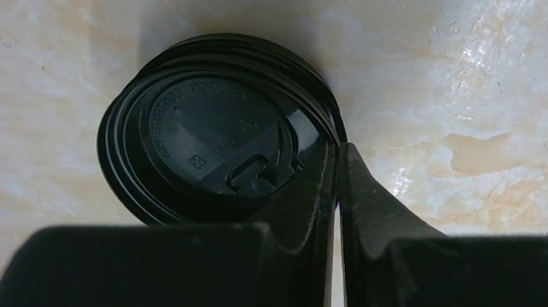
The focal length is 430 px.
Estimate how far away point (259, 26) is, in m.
0.171
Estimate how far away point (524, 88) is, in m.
0.182
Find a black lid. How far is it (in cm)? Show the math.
Pixel: (221, 120)
Endpoints: (119, 197), (305, 61)
Apparent span = sqrt((305 - 119)**2 + (197 - 61)**2) = 230 px
Real span ~ 9.8 cm
Depth = focal length * real span / apparent span = 430 * 9.8 / 230 = 18.3 cm
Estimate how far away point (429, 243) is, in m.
0.033
